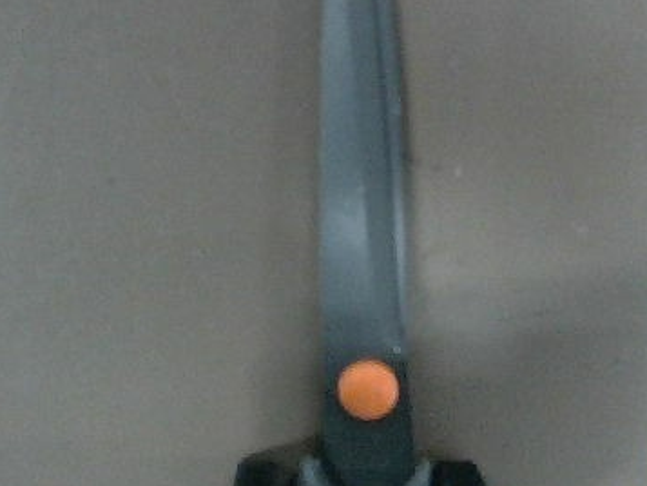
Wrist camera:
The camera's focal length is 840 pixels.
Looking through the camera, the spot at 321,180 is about 0.136 m away.
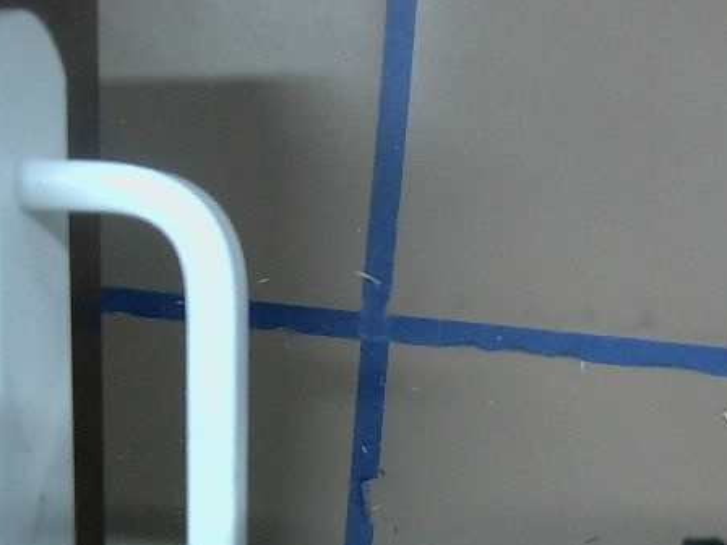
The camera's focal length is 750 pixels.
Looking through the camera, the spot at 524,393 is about 0.259 m away.
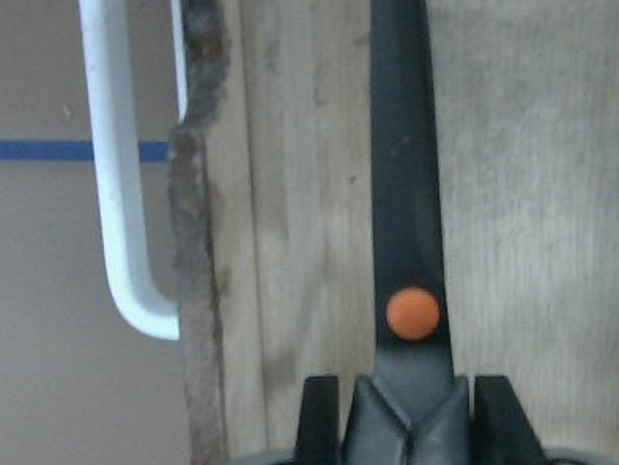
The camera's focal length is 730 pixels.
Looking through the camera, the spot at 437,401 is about 0.141 m away.
